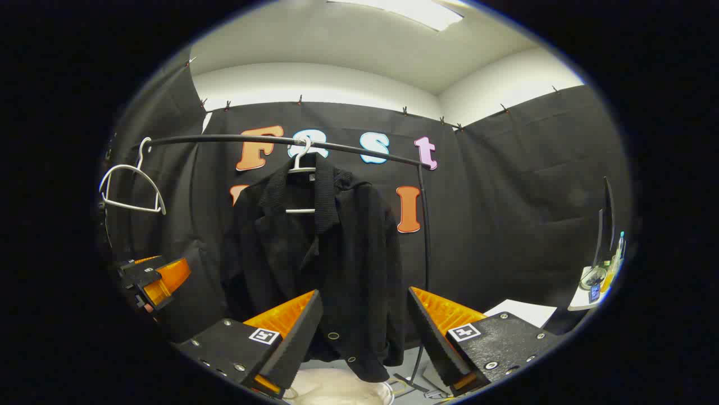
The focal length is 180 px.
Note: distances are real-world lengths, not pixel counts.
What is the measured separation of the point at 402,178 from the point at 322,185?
2.925 ft

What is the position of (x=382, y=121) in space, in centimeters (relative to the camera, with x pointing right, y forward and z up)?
(16.2, 117.5, 71.0)

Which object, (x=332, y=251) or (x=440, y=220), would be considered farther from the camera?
(x=440, y=220)

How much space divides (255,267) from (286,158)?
0.814m

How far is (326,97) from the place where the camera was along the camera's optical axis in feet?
4.765

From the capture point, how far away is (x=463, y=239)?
1207 mm

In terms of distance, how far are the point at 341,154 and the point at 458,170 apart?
0.949 meters

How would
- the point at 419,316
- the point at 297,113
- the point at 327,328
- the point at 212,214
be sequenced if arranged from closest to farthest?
the point at 419,316, the point at 327,328, the point at 212,214, the point at 297,113

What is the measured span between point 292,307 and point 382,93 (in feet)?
7.330

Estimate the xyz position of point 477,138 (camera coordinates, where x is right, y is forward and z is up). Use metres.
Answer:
(1.018, 1.226, 0.675)

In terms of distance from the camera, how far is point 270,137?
35.0 centimetres

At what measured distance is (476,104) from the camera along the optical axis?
1364mm

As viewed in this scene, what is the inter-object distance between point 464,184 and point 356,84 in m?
1.652

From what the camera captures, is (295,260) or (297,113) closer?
(295,260)

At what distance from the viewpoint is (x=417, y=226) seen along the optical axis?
113.1cm

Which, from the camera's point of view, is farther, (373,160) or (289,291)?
(373,160)

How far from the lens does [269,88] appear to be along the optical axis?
4.024 ft

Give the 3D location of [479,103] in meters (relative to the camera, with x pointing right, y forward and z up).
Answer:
(1.294, 1.319, 1.280)

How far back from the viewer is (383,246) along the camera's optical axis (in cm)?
33.3

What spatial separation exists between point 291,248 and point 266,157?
32.09 inches

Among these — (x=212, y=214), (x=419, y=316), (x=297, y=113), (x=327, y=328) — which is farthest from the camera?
(x=297, y=113)

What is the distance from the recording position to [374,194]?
34.9cm

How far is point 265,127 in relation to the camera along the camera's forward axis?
925 millimetres
